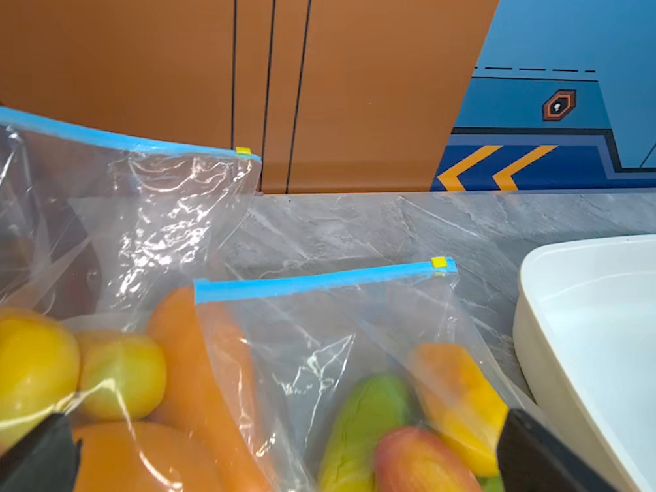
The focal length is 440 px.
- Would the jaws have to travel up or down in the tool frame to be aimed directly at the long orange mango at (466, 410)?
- Down
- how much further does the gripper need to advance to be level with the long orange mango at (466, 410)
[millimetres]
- Approx. 131 millimeters
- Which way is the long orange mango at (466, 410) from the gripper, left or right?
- Right
